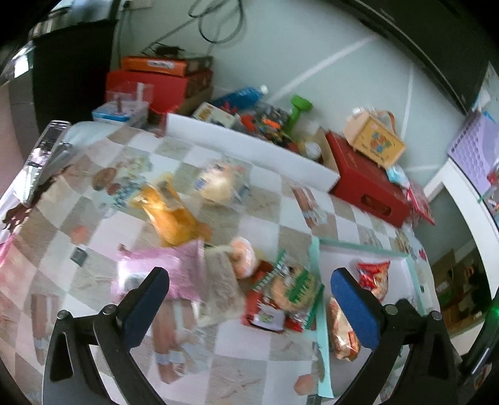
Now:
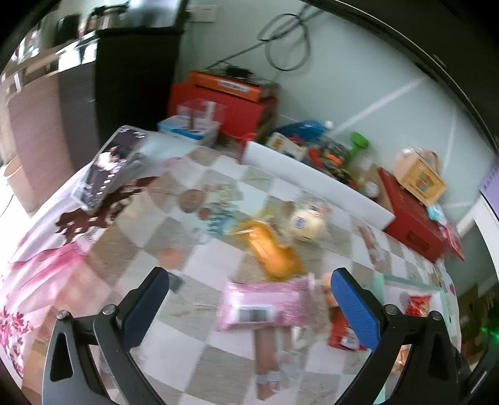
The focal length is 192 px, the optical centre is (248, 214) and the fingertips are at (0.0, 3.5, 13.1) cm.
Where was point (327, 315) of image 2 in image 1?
[235, 287]
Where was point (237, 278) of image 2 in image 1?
[133, 248]
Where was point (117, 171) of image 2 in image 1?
[44, 163]
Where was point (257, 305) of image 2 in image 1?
[142, 273]
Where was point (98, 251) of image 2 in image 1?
[24, 236]
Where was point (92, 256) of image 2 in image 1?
[20, 240]
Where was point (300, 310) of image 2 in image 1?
[182, 278]
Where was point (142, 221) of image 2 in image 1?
[60, 203]
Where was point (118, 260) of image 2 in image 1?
[40, 242]
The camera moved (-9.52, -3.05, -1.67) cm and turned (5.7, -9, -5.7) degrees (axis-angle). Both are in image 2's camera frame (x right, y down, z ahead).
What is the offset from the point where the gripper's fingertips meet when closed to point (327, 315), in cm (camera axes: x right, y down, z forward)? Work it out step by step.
Same point in image 1: (235, 287)
Lens distortion: too large to triangulate
Estimated depth ≈ 21.2 cm
Right of the camera ≈ 10.4 cm
Down from the camera ≈ 13.3 cm
Offset = (right, down, depth) - fingertips = (10.4, 13.3, 21.2) - (0.0, 3.5, 13.1) = (10.4, 9.8, 8.1) cm
Between the fingers? no
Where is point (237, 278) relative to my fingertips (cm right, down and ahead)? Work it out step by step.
Same point in image 1: (133, 248)
Lens distortion: too large to triangulate
Estimated depth ≈ 23.3 cm
Right of the camera ≈ -1.4 cm
Down from the camera ≈ 8.2 cm
Offset = (right, down, depth) - fingertips = (-1.4, 8.2, 23.3) - (0.0, 3.5, 13.1) = (-1.4, 4.7, 10.2) cm
Between the fingers? no
